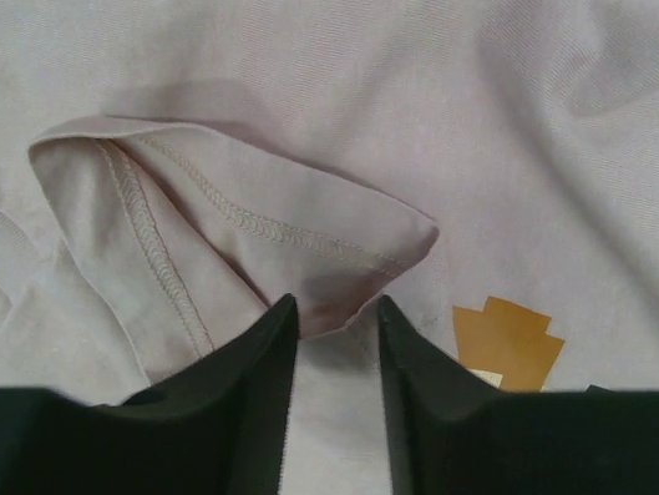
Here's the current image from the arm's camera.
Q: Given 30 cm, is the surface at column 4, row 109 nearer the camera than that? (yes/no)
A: Yes
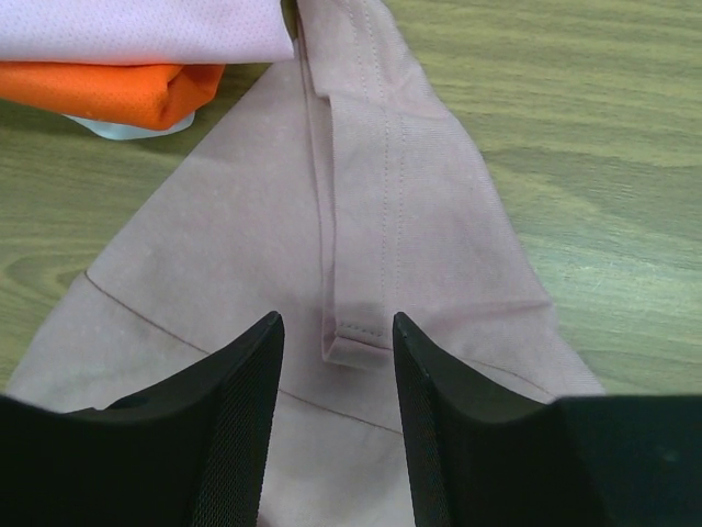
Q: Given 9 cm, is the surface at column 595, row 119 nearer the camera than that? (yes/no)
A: No
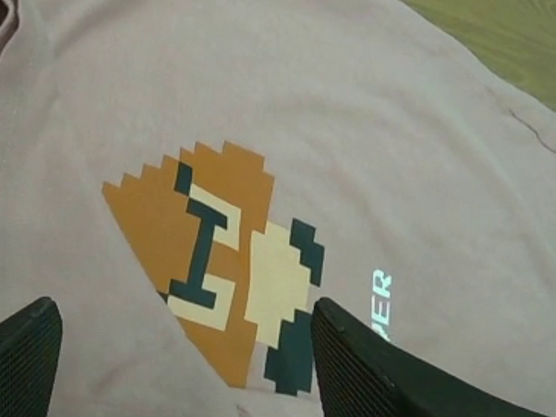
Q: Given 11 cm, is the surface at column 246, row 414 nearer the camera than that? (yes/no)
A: No
